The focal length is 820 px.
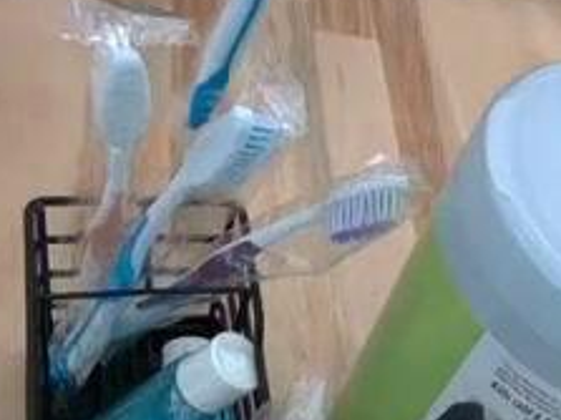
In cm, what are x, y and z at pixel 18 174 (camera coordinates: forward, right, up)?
(43.7, -12.2, 1.5)

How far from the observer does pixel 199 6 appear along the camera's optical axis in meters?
0.545

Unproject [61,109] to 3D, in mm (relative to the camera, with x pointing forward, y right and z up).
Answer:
(470, -110, 51)

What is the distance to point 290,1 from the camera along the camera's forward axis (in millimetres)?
569

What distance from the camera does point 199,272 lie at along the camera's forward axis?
297mm

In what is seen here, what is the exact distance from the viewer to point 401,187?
0.243m

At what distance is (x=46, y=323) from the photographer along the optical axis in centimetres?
31.8

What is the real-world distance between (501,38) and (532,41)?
2.6 centimetres

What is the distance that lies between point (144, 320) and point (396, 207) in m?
0.118

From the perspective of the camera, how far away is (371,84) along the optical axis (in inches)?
21.02

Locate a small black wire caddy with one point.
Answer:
[144,386]

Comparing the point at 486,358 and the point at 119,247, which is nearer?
the point at 486,358

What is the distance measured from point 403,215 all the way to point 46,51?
307 mm

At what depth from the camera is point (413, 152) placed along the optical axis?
0.502m

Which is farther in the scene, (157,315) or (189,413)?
(157,315)

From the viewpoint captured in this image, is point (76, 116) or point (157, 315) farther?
point (76, 116)

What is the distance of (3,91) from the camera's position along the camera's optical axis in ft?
1.542

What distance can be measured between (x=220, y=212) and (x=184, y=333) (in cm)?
8.4
